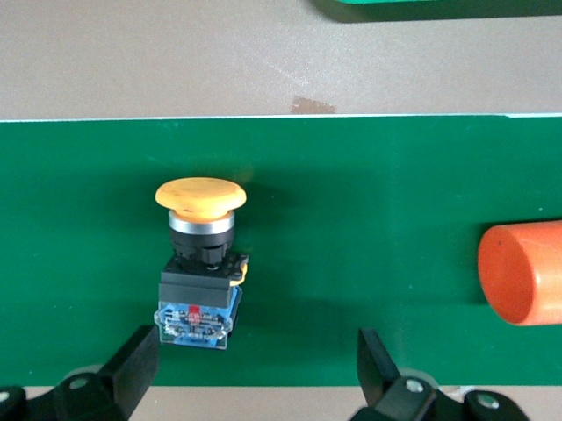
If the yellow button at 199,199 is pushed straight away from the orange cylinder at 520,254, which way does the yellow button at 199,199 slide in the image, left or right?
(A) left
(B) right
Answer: (A)
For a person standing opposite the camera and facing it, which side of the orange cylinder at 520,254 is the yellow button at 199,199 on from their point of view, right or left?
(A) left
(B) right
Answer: (B)
